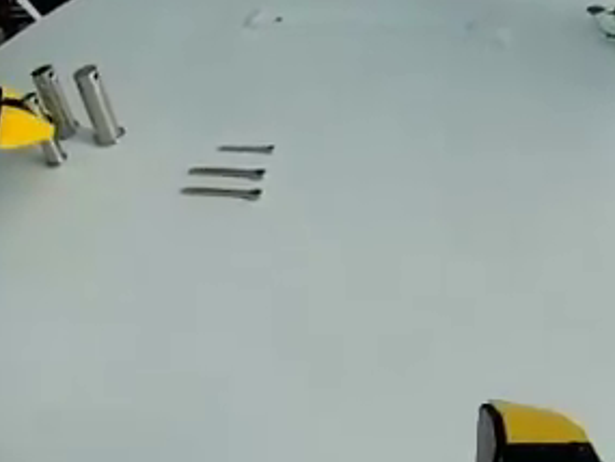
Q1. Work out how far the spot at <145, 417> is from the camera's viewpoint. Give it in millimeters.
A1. Roughly 181 millimeters.

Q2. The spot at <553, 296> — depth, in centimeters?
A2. Approximately 21.6 centimeters.

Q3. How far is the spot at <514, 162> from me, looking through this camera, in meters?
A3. It's roughly 0.293 meters from the lens.

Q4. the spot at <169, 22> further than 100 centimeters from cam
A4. No.

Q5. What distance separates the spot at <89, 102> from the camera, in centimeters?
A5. About 30.5 centimeters from the camera.

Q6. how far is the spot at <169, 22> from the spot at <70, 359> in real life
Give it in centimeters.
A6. About 47.8 centimeters.

